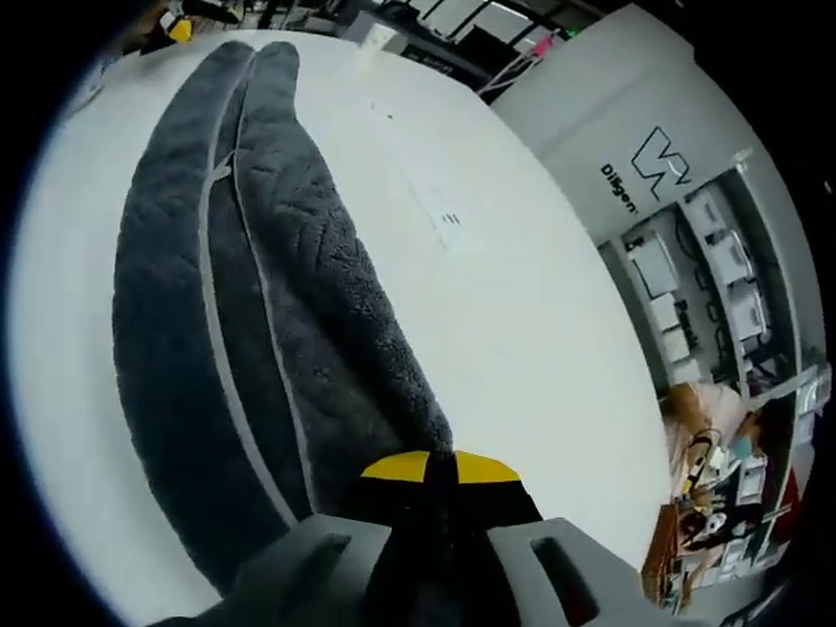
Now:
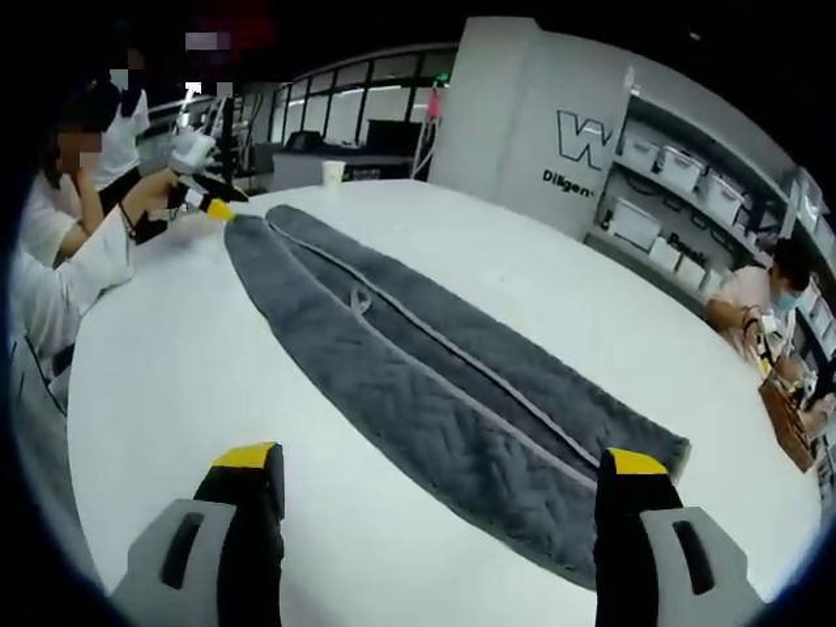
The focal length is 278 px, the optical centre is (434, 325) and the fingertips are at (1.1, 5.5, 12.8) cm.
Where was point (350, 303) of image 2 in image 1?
[217, 164]
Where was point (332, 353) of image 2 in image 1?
[142, 218]
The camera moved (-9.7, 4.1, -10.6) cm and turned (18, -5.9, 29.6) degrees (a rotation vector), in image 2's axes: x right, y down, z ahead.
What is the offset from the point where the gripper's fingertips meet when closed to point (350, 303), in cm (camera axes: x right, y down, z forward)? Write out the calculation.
In image 1: (217, 164)
Lens distortion: too large to triangulate
Depth: about 28.5 cm
Right of the camera: about -8.9 cm
Down from the camera: about -2.3 cm
Offset = (right, down, depth) - fingertips = (-8.9, -2.3, 28.5) - (1.1, 5.5, 12.8) = (-10.0, -7.8, 15.7) cm
Would the fingertips close on that exact spot? no
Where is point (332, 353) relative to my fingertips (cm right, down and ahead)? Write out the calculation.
In image 1: (142, 218)
Lens distortion: too large to triangulate
Depth: about 22.5 cm
Right of the camera: about -8.7 cm
Down from the camera: about 2.4 cm
Offset = (right, down, depth) - fingertips = (-8.7, 2.4, 22.5) - (1.1, 5.5, 12.8) = (-9.8, -3.1, 9.7) cm
Would the fingertips close on that exact spot? no
